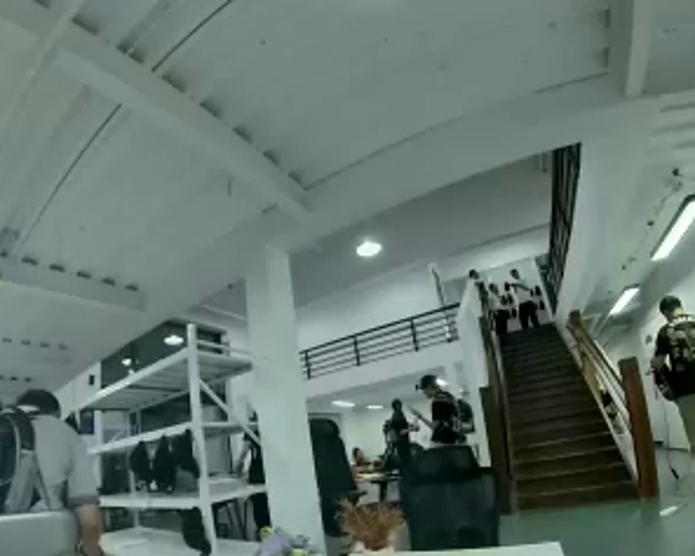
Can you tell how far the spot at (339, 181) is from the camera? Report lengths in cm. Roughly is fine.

228 cm

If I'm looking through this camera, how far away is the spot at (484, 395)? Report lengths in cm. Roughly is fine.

310 cm

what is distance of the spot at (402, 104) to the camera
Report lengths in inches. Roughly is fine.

74 in

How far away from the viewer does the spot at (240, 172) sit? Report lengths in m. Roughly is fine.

1.90 m

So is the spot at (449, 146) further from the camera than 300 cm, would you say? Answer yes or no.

no

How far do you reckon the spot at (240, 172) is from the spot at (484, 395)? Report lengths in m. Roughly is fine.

2.76 m

